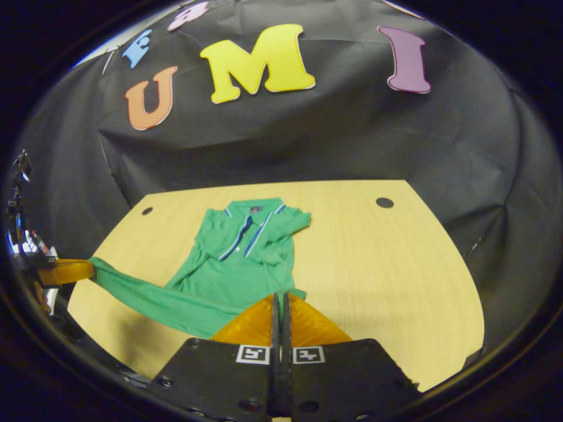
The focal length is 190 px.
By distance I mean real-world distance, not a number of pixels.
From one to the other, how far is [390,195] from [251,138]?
49.1cm

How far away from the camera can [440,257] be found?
11.47 inches

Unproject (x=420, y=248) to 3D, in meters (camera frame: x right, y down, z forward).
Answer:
(0.309, 0.093, 0.328)

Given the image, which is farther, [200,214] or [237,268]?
[200,214]

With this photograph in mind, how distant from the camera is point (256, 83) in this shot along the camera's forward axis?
1.455 ft

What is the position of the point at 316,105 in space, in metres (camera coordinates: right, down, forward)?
(0.101, -0.353, 0.465)

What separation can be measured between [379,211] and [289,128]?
0.387 m

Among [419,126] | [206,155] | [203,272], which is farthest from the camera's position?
[206,155]

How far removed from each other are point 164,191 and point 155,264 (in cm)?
57.9

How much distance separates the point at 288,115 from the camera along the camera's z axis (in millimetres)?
507

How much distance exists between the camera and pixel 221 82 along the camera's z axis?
1.483 feet

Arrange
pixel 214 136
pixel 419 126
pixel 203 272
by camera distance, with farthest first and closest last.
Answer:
pixel 214 136 > pixel 419 126 > pixel 203 272

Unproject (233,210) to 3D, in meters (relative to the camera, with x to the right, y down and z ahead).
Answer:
(-0.138, -0.003, 0.524)

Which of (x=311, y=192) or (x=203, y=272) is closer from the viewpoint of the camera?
(x=203, y=272)

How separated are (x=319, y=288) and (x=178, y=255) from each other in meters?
0.334

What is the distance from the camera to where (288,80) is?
1.384 feet

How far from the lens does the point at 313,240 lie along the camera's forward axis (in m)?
0.406

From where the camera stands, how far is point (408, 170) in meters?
0.537

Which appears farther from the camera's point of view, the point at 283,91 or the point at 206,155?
the point at 206,155

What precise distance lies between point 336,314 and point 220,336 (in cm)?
24.2

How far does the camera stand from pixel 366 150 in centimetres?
53.8

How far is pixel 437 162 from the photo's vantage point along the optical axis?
457 mm

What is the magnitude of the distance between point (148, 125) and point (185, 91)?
9.63 inches
